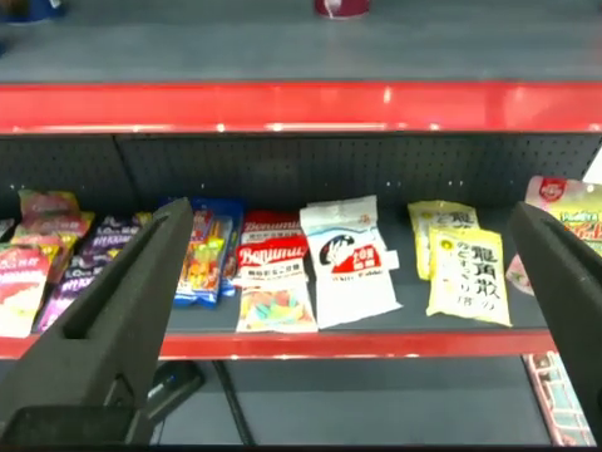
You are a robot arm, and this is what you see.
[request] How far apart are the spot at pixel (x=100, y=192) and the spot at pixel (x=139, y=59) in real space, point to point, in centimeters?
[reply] 51.5
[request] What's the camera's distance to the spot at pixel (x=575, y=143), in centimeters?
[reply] 72.0
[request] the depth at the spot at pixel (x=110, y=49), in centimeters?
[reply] 41.4
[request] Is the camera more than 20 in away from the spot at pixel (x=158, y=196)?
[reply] yes
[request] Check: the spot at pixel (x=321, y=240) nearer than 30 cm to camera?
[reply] no
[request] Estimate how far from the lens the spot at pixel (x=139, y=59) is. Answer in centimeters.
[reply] 39.1
